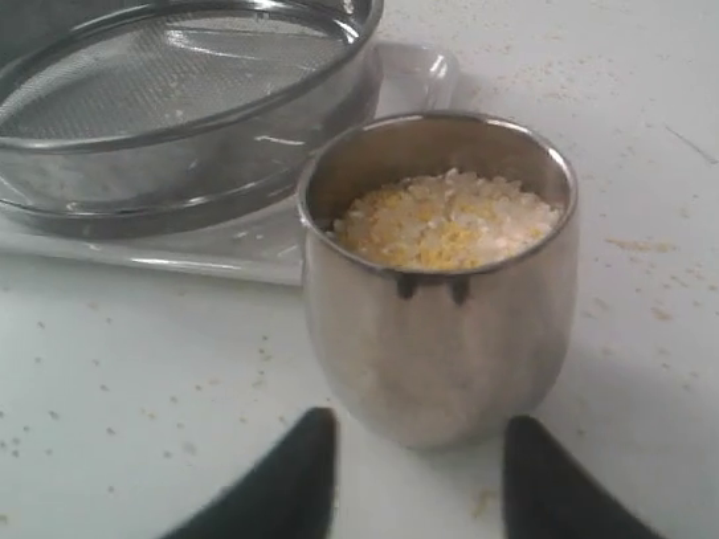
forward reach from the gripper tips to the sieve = 0.246 metres
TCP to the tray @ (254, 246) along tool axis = 0.149 metres
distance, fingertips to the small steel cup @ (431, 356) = 0.036 metres
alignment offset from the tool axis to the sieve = left 0.132 metres and up 0.037 metres
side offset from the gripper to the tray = left 0.064 metres
